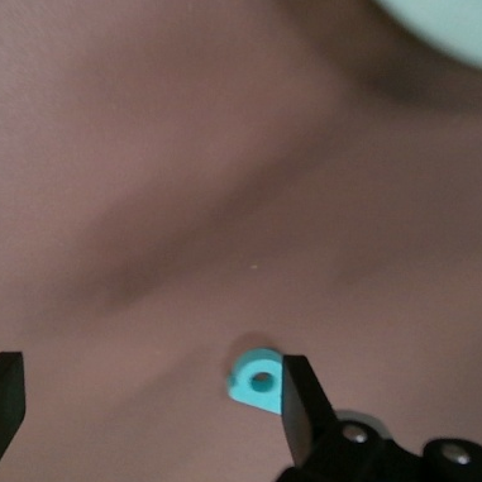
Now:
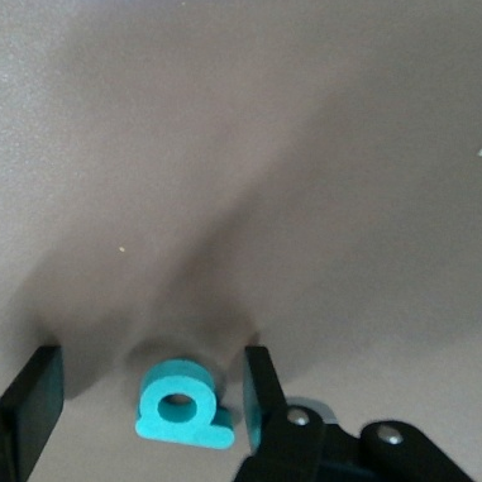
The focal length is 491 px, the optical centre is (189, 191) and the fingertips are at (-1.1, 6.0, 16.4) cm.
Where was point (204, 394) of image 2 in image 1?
[281, 374]
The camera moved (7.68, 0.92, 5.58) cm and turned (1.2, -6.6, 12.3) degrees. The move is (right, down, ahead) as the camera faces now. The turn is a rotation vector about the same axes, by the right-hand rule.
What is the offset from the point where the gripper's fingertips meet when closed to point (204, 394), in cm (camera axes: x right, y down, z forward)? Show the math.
Same point in image 1: (281, 374)
Lens distortion: small
With the camera's turn undone = (281, 374) rotated by (-1.2, 6.6, -12.3) degrees = (382, 361)
Parallax in x = 382 - 204 = 178 px
Pixels from centre = 382 - 189 = 193 px
Depth = (focal length · move right - pixels from centre · move ahead) / parallax = (491 · 7.68 - 193 · 5.58) / 178 = (3770.88 - 1076.94) / 178 = 2693.94 / 178 = 15.1 cm
Right of the camera = (x - centre x) · depth / focal length = (204 - 189) · 15.1 / 491 = 0.5 cm
Down from the camera = (y - centre y) · depth / focal length = (394 - 191) · 15.1 / 491 = 6.2 cm
Offset = (right, down, depth) - fingertips = (0.5, 6.2, 15.1) - (-1.1, 6.0, 16.4) = (1.6, 0.2, -1.3) cm
If I closed now, would that point be between the fingertips? yes
